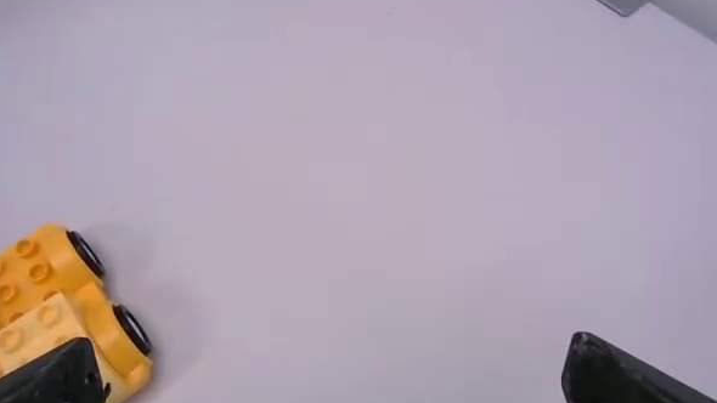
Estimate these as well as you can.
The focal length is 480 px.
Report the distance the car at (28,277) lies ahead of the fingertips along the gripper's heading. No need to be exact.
Around 4 in to go.
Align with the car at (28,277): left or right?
The car at (28,277)? left.
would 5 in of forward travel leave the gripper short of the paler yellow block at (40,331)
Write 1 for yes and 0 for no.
0
